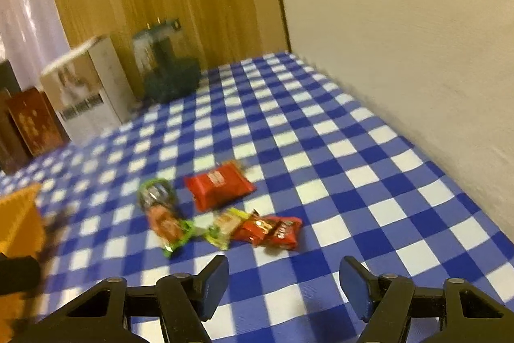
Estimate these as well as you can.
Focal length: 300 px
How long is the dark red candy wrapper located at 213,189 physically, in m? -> 0.060 m
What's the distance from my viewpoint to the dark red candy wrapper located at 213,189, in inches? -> 11.9 in
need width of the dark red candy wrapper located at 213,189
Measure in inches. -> 1.5 in
